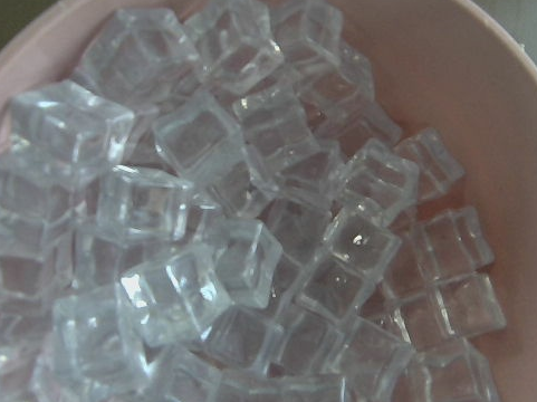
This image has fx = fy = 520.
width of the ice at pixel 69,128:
34 mm
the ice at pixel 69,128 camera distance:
137 mm
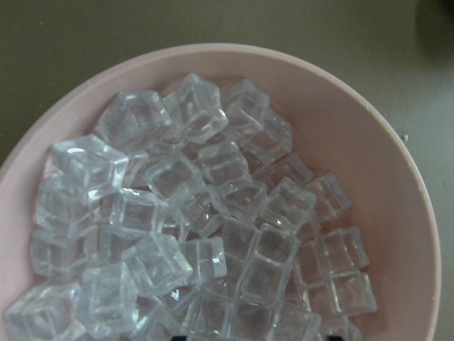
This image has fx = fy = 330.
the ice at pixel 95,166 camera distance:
139 mm
